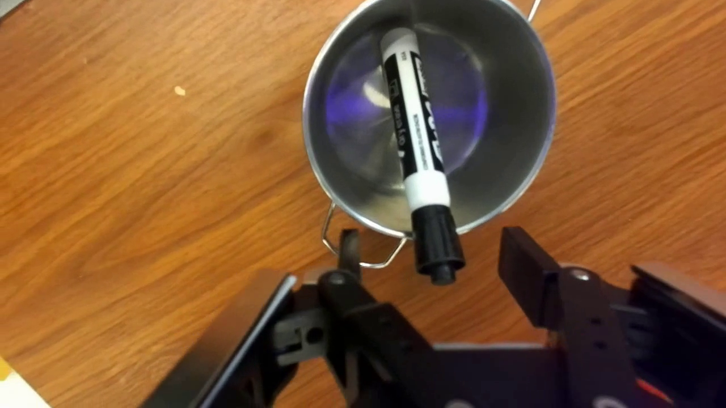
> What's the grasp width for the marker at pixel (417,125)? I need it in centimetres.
around 1.6 centimetres
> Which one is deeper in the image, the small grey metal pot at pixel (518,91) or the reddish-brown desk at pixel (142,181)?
the reddish-brown desk
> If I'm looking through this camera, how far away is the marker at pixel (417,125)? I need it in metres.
around 0.167 metres
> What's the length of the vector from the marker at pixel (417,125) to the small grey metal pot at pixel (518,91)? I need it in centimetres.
around 4.8 centimetres
